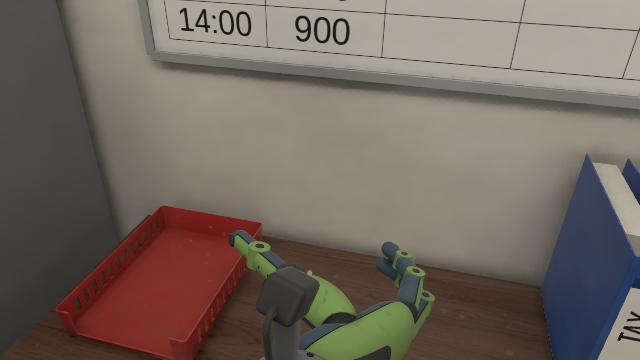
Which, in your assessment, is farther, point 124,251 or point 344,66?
point 124,251

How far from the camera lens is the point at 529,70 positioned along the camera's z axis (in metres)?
0.777

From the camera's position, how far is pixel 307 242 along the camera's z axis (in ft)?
3.618

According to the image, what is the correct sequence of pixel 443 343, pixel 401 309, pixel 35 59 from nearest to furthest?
pixel 401 309
pixel 443 343
pixel 35 59

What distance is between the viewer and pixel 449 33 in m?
0.782

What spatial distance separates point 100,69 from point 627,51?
3.272 feet

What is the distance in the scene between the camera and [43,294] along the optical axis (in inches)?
40.87

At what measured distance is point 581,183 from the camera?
0.804 metres

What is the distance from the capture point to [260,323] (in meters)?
0.880

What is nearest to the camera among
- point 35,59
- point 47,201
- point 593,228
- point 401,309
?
point 401,309

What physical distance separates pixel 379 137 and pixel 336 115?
0.311 feet

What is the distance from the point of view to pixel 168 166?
1.103 meters

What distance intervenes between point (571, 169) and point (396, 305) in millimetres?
680

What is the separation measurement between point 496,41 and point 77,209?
3.168 ft

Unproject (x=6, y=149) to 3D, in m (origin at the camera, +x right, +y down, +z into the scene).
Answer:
(-0.597, -0.058, 0.895)

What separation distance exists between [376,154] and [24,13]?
0.724 m

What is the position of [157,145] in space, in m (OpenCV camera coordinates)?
(-0.374, -0.079, 1.082)

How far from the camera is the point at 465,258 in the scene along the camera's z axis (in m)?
1.006

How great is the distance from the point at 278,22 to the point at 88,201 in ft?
2.143

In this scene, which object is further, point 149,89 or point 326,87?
point 149,89

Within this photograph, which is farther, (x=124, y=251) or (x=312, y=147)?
(x=124, y=251)

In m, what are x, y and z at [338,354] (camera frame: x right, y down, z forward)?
(0.010, 0.098, 0.265)

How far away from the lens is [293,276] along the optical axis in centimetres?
19.9
